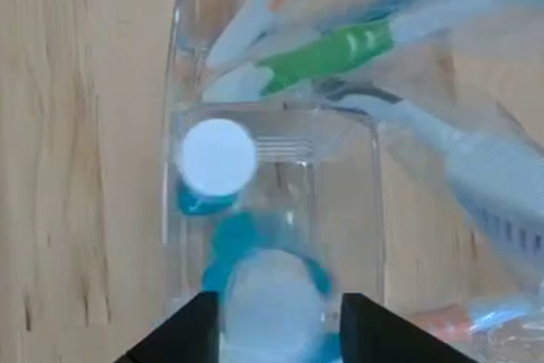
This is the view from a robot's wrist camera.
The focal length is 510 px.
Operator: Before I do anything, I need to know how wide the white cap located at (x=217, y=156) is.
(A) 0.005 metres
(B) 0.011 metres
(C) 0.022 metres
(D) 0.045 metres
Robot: C
